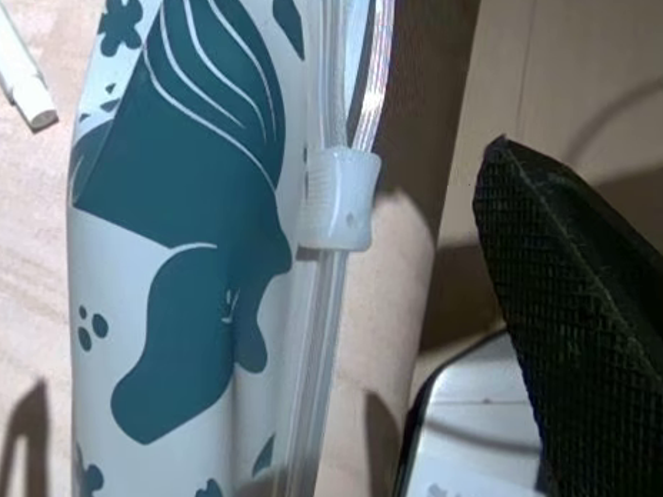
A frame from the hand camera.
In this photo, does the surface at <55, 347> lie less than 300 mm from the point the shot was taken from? yes
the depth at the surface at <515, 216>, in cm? ~12.0 cm
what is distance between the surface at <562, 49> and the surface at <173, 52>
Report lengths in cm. ~113.8 cm
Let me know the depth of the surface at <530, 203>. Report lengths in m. ~0.117 m
